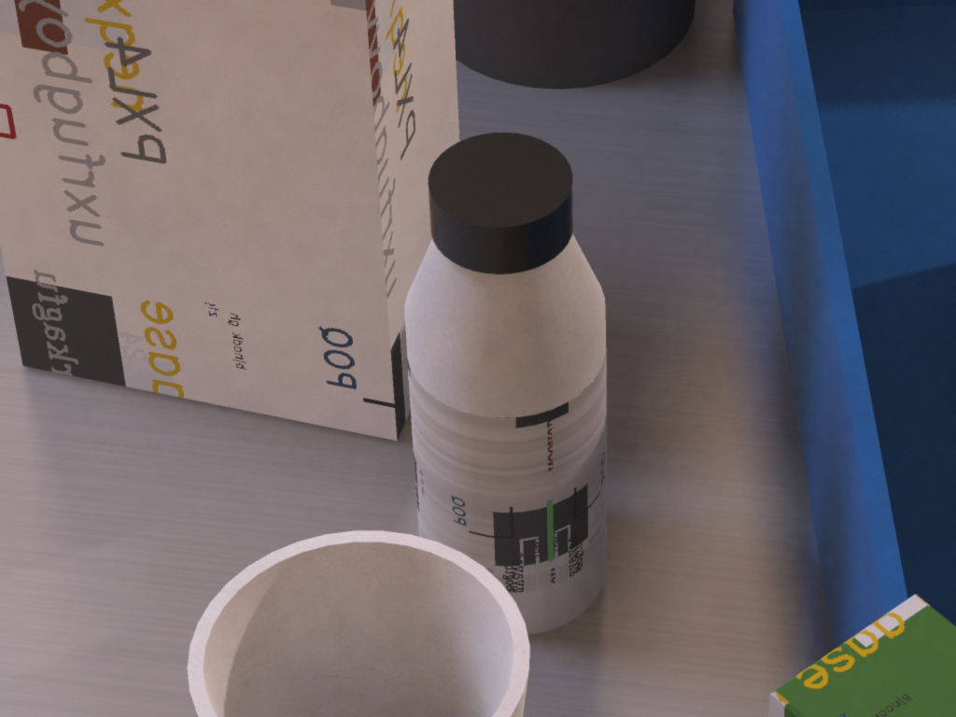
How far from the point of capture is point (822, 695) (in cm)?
56.9

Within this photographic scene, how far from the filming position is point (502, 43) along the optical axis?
84.2 centimetres

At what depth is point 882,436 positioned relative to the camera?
0.746 metres

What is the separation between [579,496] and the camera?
685 mm

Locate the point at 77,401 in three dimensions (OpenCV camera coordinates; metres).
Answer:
(-0.099, 0.011, 0.767)

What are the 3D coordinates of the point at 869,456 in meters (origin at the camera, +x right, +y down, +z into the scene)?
(0.081, 0.020, 0.642)

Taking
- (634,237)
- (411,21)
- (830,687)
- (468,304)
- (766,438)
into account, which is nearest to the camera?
(830,687)

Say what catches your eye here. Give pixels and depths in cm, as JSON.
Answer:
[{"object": "bottle", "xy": [511, 377], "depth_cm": 65.0}]

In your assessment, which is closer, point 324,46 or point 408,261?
point 324,46

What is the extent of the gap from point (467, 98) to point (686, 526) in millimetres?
169

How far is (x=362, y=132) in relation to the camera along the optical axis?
0.686 m

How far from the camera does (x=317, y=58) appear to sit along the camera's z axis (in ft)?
2.213

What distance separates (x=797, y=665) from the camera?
699mm

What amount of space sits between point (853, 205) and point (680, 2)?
8.5 centimetres

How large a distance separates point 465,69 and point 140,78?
0.581 ft

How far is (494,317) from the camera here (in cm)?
64.5

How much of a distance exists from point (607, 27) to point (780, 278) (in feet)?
0.328

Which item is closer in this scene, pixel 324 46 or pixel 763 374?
pixel 324 46
